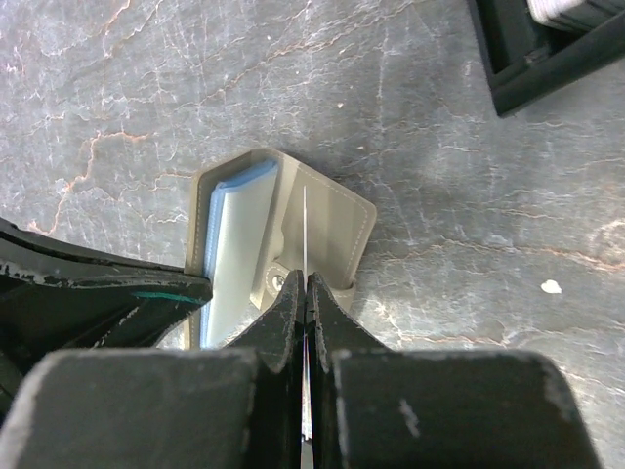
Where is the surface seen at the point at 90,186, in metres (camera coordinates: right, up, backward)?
(-0.205, 0.046, -0.352)

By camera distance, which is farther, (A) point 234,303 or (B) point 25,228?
(B) point 25,228

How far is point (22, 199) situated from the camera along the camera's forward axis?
43.1cm

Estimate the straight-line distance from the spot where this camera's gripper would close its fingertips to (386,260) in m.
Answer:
0.07

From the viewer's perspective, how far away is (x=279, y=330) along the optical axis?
0.09 metres

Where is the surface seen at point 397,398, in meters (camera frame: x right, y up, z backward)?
(0.007, -0.014, -0.032)

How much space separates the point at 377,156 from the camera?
0.20m

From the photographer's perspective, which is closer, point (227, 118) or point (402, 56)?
point (402, 56)

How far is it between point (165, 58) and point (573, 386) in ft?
1.03

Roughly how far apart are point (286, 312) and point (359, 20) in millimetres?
162

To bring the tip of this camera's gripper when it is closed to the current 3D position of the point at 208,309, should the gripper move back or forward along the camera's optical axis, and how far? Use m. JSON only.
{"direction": "forward", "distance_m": 0.048}

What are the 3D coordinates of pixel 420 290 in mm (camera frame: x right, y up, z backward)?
(58, -29, -203)

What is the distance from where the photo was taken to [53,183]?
15.24 inches

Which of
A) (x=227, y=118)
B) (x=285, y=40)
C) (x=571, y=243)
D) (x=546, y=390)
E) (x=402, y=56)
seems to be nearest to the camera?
(x=546, y=390)

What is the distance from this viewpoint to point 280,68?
22.3 cm

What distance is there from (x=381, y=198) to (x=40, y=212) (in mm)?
394

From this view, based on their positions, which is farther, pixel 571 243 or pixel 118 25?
pixel 118 25

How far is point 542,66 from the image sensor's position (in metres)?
0.12

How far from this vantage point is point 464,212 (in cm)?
18.4

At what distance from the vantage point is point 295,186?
8.75 inches

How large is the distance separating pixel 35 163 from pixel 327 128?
1.158 feet

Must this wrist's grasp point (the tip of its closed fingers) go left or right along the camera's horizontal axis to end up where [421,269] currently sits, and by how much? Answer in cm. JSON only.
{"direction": "right", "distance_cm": 6.0}

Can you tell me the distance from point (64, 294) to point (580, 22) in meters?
0.18

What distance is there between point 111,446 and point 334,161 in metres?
0.20

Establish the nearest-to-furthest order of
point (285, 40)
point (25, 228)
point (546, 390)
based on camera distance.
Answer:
point (546, 390) → point (285, 40) → point (25, 228)

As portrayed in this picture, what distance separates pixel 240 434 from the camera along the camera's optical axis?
32 millimetres

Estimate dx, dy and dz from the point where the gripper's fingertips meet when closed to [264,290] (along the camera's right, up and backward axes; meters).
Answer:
(-0.027, -0.016, -0.086)
